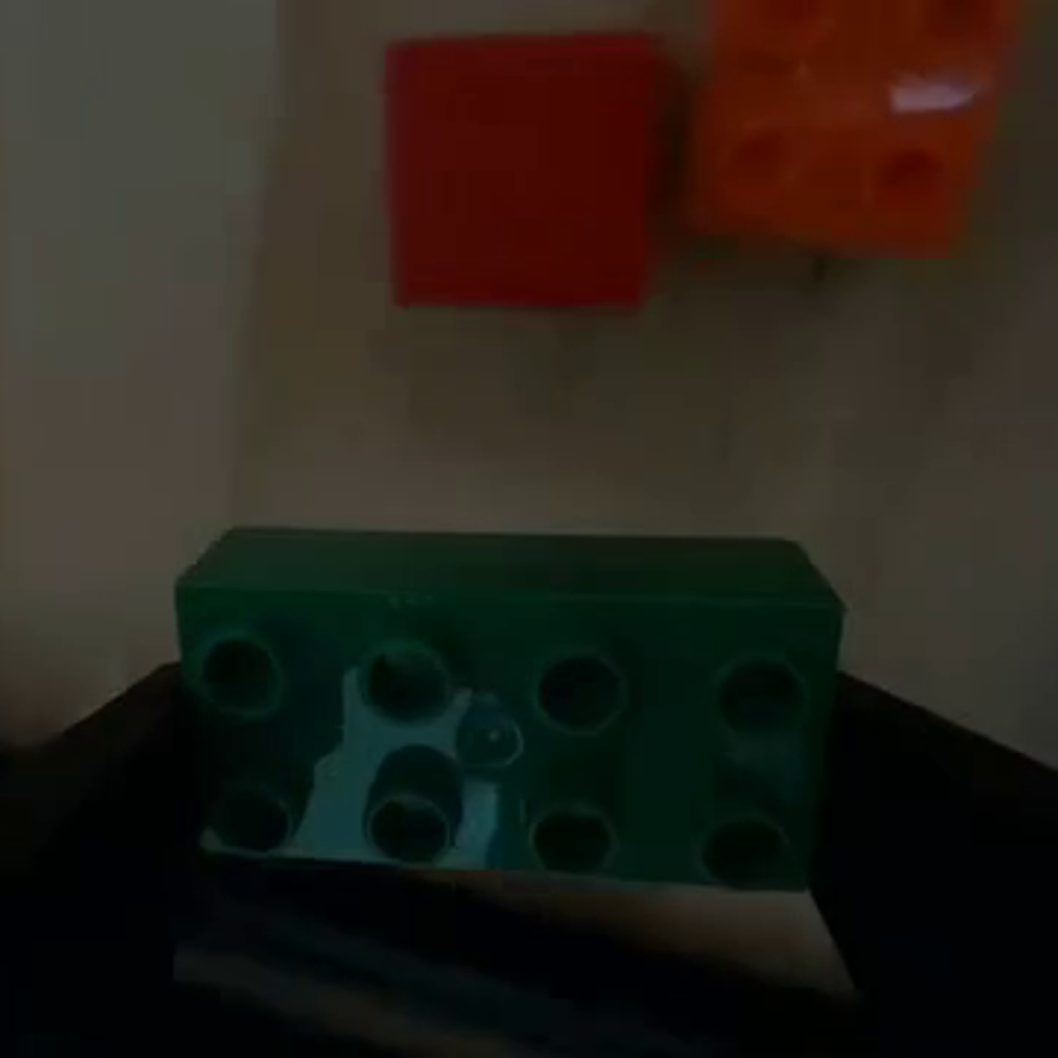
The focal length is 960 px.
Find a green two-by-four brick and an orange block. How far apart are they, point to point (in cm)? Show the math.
Green two-by-four brick: pixel (515, 706), depth ≈ 8.7 cm
Orange block: pixel (844, 119), depth ≈ 10.6 cm
Gap in the image plane ≈ 7.4 cm
Depth gap = 10.6 − 8.7 = 1.9 cm
Total distance = √(gap in the image plane² + depth gap²) = √(7.4² + 1.9²) = 7.6 cm
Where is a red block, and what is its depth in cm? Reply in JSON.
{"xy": [530, 168], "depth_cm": 11.0}
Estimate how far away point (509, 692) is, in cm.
8.6
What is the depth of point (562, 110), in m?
0.107
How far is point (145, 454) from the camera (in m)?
0.171
